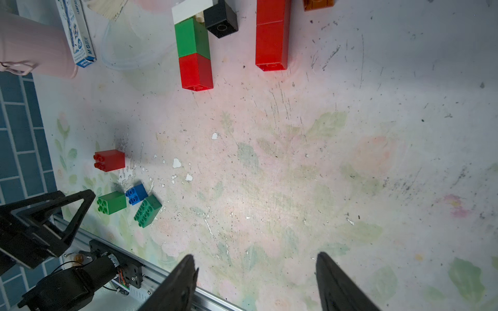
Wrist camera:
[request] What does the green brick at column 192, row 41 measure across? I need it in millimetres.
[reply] 44 mm
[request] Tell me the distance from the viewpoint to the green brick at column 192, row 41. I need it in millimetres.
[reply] 235 mm
